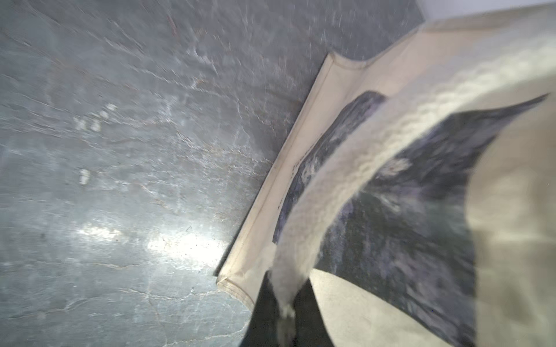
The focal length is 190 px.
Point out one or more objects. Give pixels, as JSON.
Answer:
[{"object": "cream handle", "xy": [346, 168]}]

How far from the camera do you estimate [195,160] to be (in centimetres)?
23.6

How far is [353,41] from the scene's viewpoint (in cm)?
31.8

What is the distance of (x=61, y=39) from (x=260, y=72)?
183 mm

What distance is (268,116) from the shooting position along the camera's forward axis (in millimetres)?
270

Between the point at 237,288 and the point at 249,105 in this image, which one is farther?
the point at 237,288

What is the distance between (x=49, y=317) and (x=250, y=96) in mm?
305

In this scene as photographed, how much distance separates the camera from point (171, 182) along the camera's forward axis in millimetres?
228

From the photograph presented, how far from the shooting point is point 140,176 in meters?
0.212

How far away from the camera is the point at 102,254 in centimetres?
20.8

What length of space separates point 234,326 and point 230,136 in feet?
0.923

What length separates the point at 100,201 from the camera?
19.9 centimetres

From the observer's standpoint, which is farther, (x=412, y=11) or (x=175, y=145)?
(x=412, y=11)

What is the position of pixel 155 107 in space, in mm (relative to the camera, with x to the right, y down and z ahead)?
(-133, -63, 206)

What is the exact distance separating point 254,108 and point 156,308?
0.888 feet

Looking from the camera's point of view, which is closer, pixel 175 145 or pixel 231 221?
pixel 175 145

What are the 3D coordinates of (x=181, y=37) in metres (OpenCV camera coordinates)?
(-0.105, -0.132, 0.206)

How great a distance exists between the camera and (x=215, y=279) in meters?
0.279
